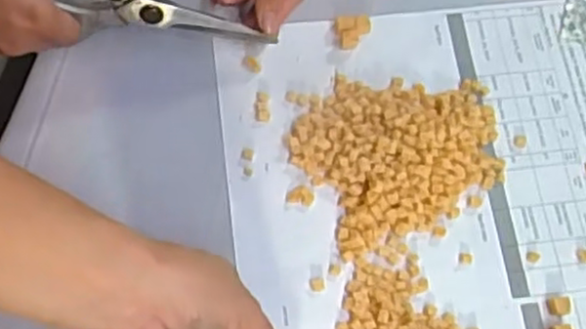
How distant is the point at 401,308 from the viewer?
1.377ft

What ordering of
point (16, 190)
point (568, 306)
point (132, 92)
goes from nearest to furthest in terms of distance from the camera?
point (16, 190)
point (568, 306)
point (132, 92)

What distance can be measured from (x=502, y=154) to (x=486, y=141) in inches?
0.56

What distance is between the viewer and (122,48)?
48.4cm

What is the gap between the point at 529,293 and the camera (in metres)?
0.436

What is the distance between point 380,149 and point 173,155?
133mm

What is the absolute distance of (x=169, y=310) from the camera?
12.50 inches

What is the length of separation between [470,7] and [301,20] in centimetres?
12.2

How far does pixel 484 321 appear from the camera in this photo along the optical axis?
1.406 feet

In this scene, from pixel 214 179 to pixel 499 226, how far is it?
0.601 ft

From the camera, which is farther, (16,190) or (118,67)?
(118,67)

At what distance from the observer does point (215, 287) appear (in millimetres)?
329

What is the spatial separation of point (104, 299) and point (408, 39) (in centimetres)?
29.1

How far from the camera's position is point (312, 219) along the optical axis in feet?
1.463

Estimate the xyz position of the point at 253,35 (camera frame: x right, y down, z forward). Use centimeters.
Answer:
(-2.6, -8.4, 46.2)

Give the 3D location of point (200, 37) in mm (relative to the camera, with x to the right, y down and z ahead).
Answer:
(-63, -87, 486)

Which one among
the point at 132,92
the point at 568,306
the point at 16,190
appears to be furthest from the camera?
the point at 132,92

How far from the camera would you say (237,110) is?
1.534 ft

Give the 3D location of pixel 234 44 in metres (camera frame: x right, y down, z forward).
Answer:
(-0.040, -0.082, 0.483)

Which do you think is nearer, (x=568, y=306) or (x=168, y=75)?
(x=568, y=306)

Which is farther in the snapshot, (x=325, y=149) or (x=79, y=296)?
(x=325, y=149)

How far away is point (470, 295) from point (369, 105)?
13.4 centimetres

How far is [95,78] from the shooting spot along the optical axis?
0.475 meters
